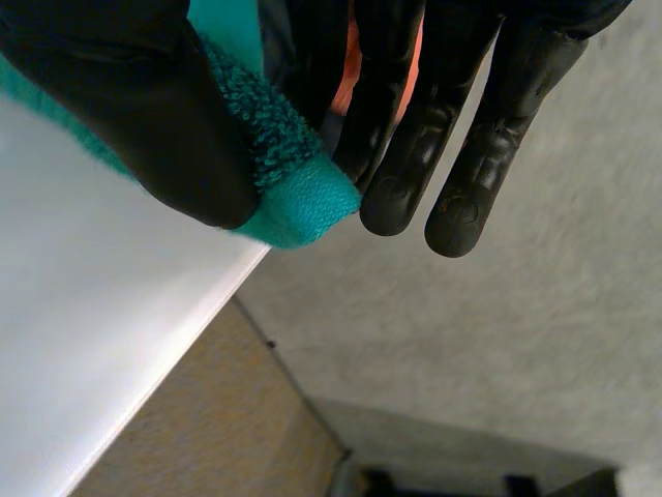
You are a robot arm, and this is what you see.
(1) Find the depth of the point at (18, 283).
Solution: 14.7cm
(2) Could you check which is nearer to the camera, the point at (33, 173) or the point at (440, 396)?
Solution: the point at (33, 173)
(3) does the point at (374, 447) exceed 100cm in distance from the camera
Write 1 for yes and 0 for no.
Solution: 1
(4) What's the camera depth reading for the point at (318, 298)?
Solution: 99.9cm
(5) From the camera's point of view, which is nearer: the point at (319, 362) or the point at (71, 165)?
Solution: the point at (71, 165)
